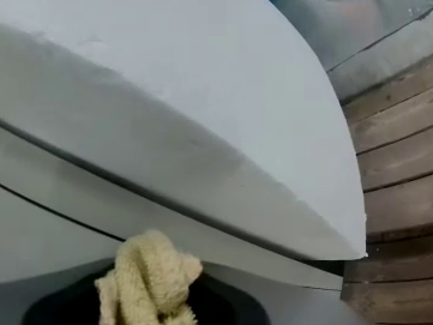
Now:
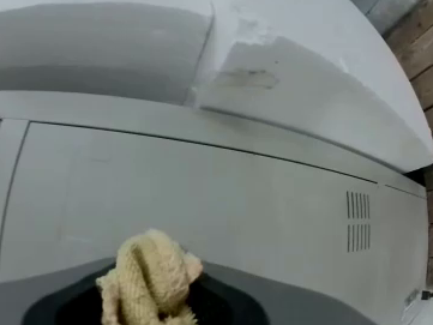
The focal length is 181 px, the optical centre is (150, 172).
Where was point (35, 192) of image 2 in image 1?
out of view
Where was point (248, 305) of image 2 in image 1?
on the gripper
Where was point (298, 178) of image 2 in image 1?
out of view
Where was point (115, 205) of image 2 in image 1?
out of view
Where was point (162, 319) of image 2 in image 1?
on the gripper
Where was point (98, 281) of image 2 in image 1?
on the gripper
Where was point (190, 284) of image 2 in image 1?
on the gripper
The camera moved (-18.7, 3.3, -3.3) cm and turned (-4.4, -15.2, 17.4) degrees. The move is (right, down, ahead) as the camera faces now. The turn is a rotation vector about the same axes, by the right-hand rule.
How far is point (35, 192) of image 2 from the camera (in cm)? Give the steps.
In image 1: out of view, so can't triangulate
Depth by eye: about 11.9 cm
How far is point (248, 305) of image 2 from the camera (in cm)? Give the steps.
In image 1: it moves with the camera, so can't triangulate
Depth by eye: about 5.8 cm
